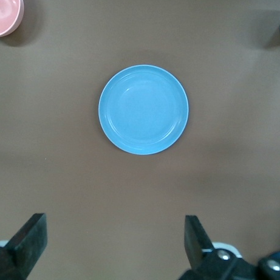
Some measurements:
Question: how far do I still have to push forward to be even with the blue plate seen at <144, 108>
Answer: 38.2 centimetres

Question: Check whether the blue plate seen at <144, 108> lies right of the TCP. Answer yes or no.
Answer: yes

